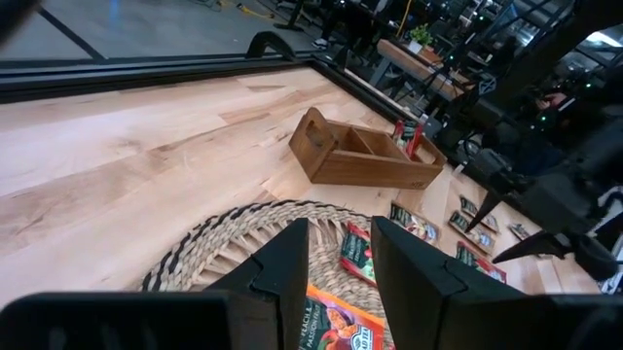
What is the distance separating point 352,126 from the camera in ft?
1.50

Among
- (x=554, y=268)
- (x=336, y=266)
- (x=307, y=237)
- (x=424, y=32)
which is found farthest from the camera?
(x=424, y=32)

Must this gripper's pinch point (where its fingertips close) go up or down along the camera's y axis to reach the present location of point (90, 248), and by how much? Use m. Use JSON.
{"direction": "down", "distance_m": 0.027}

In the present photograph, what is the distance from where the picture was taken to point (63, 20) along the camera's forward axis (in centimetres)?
202.8

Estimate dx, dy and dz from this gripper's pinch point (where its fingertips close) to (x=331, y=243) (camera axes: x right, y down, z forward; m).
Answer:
(0.008, 0.046, 0.204)

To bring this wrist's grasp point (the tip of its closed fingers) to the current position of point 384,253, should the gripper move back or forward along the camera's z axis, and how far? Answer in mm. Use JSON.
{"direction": "back", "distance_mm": 19}

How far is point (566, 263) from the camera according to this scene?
1.938 feet

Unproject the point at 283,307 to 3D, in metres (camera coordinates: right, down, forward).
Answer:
(-0.006, 0.025, 0.062)

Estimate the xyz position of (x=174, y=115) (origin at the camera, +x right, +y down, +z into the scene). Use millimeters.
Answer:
(-158, -72, 358)

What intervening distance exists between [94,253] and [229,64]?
38.0 cm

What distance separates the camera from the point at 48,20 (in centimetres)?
194.8

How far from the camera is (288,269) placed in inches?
2.69

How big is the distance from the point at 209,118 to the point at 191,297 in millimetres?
380

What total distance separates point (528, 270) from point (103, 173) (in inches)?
22.73

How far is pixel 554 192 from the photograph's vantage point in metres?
0.32

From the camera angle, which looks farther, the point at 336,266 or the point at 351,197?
the point at 351,197

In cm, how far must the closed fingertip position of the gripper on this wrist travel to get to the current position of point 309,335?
14.7

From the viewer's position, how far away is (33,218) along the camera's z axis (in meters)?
0.20

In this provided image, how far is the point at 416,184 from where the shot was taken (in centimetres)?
50.6

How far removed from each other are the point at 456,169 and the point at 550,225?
1.191 ft

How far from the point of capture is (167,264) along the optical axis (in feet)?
0.71

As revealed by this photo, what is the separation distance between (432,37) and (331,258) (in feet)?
7.24

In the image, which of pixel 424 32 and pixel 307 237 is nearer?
pixel 307 237

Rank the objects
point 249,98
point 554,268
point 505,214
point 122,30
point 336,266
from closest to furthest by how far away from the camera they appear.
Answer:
point 336,266 → point 249,98 → point 554,268 → point 505,214 → point 122,30

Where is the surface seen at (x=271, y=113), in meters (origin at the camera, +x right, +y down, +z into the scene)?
(-0.064, -0.098, 0.479)

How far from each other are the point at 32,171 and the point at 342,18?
14.659ft

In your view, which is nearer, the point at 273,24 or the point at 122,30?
the point at 122,30
